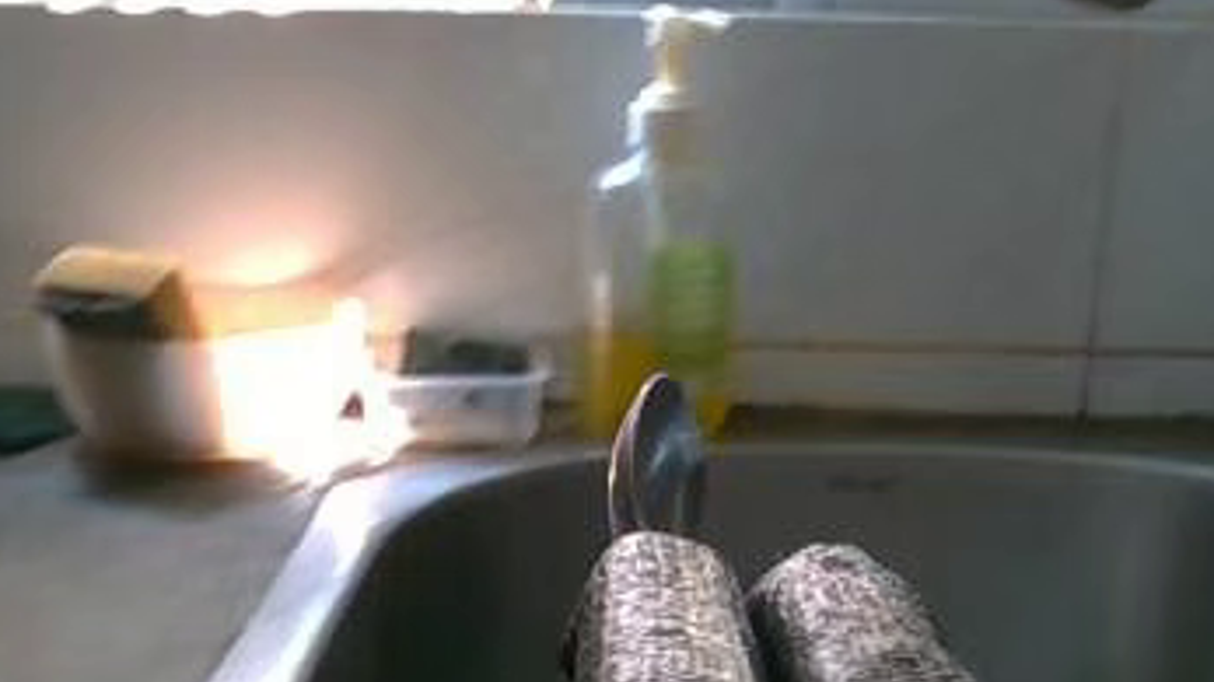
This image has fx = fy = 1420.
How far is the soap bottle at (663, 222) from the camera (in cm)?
62.0
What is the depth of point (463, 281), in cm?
68.2
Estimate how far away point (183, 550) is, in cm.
50.1
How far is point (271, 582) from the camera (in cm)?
47.1
